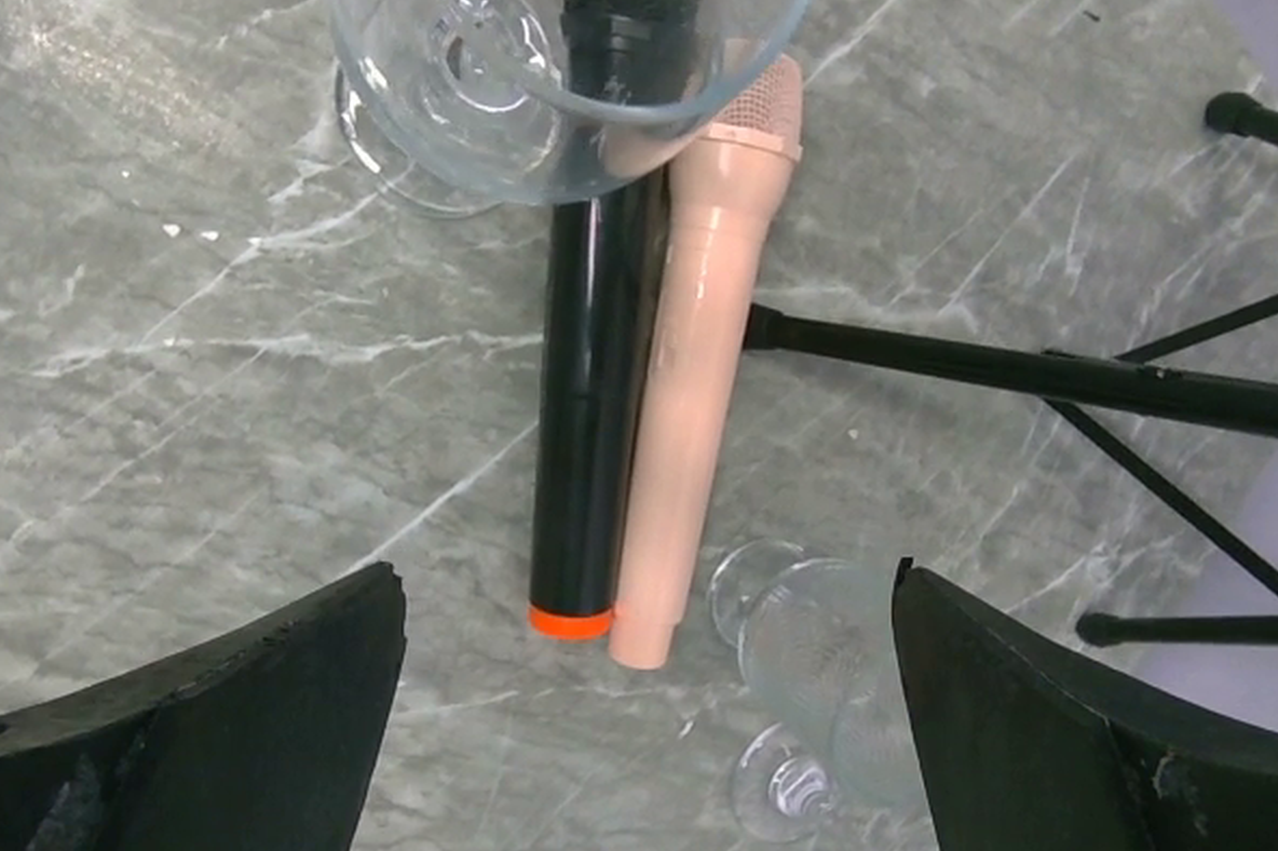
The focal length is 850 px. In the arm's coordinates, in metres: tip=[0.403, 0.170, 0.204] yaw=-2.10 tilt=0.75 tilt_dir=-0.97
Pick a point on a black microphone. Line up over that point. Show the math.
Black microphone: pixel (629, 20)
Going straight down, the gripper lands at: (482, 425)
Error right in the picture ≈ 0.042 m
Error up in the picture ≈ 0.131 m
Picture right, in the arm's axes = (cos(yaw), sin(yaw)) = (cos(-2.10), sin(-2.10)) = (-0.505, -0.863)
Picture up, in the arm's axes = (-sin(yaw), cos(yaw)) = (0.863, -0.505)
Move = error right × picture right + error up × picture up = 0.042 × (-0.505, -0.863) + 0.131 × (0.863, -0.505) = (0.092, -0.102) m
Goal = tip + move = (0.403, 0.170) + (0.092, -0.102) = (0.495, 0.068) m
Distance to move = √(0.092² + (-0.102)²) = 0.137 m
Lined up before moving (within 0.02 m)? 0.137 ≥ 0.02, so no
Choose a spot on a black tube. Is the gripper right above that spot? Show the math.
Black tube: pixel (1261, 409)
Going straight down, the gripper lands at: (482, 425)
Error right in the picture ≈ 0.183 m
Error up in the picture ≈ 0.020 m
Picture right, in the arm's axes = (cos(yaw), sin(yaw)) = (cos(-2.10), sin(-2.10)) = (-0.505, -0.863)
Picture up, in the arm's axes = (-sin(yaw), cos(yaw)) = (0.863, -0.505)
Move = error right × picture right + error up × picture up = 0.183 × (-0.505, -0.863) + 0.020 × (0.863, -0.505) = (-0.075, -0.168) m
Goal = tip + move = (0.403, 0.170) + (-0.075, -0.168) = (0.328, 0.002) m
Distance to move = √((-0.075)² + (-0.168)²) = 0.184 m
Lined up (within 0.02 m)? 0.184 ≥ 0.02, so no
